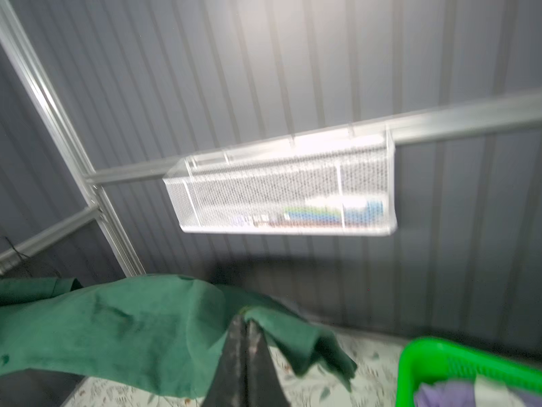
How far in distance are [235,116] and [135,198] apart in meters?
0.425

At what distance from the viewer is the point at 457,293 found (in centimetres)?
48.9

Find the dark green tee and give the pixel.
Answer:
[109, 327]

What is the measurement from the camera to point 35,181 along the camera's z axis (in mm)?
548

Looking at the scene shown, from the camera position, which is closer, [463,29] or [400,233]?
[463,29]

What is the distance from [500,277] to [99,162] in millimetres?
965

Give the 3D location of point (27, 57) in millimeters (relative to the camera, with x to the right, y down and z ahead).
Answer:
(-630, -353, 517)

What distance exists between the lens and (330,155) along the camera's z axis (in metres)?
0.408

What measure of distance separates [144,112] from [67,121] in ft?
0.965

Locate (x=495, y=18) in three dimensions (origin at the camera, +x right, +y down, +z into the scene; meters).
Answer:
(0.270, -0.211, 0.305)

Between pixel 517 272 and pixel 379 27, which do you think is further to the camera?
pixel 517 272

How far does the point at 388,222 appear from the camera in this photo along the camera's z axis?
33.6cm

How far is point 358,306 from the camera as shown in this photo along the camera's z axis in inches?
22.90

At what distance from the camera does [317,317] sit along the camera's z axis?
64.6 cm

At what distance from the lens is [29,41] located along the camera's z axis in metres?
0.511

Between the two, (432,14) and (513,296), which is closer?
(432,14)

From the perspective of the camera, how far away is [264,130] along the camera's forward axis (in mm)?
448

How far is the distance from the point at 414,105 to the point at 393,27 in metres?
0.106
